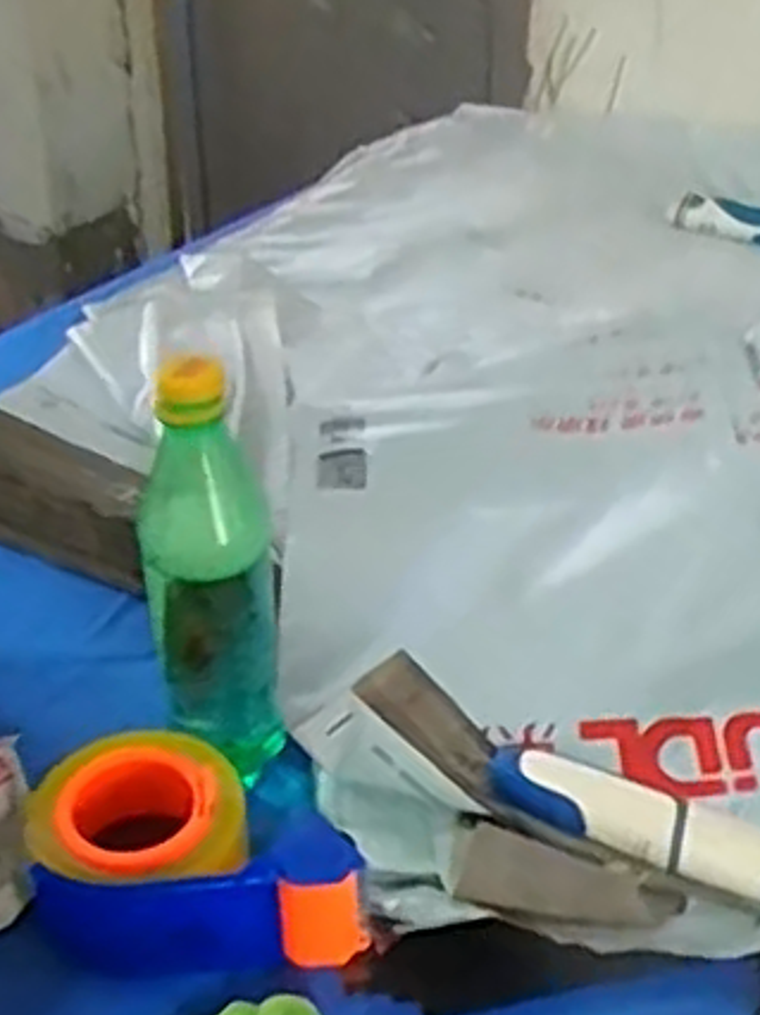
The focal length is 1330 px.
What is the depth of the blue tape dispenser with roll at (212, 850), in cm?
63.5
